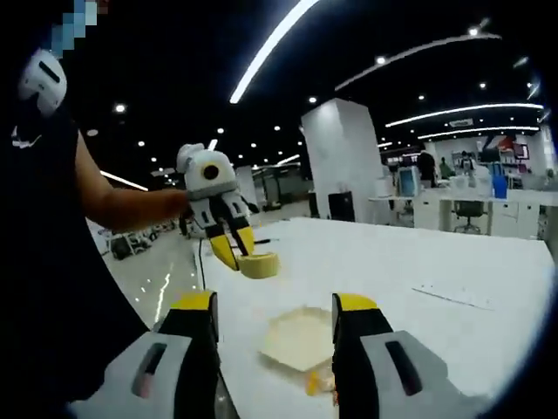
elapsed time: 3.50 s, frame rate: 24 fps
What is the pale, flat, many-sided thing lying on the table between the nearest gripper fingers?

It looks like a shallow cream-coloured plate or tray with angular edges.

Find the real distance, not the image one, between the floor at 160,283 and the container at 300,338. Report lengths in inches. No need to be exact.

136

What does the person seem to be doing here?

Someone seems to be using a hand-held gripper to pick up or place a yellow ring-shaped item at a white table.

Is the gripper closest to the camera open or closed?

It is open, with a wide gap between its two fingers.

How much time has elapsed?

3.50 s

